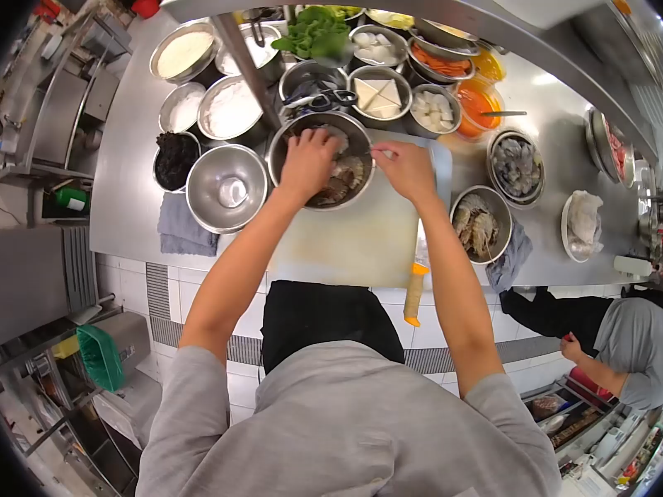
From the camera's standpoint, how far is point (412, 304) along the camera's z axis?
0.522 m

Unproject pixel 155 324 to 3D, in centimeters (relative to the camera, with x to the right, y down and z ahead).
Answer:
(-117.3, 50.5, 134.6)

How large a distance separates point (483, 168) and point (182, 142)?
0.714 metres

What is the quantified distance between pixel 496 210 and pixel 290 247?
19.51 inches

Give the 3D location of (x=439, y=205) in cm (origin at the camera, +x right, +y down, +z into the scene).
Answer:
(16.6, -6.7, 36.5)

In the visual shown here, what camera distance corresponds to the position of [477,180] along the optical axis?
0.535 m

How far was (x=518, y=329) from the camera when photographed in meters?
1.385

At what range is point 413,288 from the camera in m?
0.527

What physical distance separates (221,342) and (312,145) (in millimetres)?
339

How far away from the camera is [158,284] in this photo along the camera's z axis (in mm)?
1335

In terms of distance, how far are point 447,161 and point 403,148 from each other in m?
0.213

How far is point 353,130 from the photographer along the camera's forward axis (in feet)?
1.595

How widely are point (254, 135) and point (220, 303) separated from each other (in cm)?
38.9

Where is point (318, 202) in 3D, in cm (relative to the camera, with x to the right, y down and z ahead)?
(-2.5, -8.7, 47.8)

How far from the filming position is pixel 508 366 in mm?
1474

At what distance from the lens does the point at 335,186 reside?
49.9 centimetres

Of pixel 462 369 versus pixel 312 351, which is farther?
pixel 312 351

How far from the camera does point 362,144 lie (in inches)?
19.27

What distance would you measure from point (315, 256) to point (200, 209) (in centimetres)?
24.6
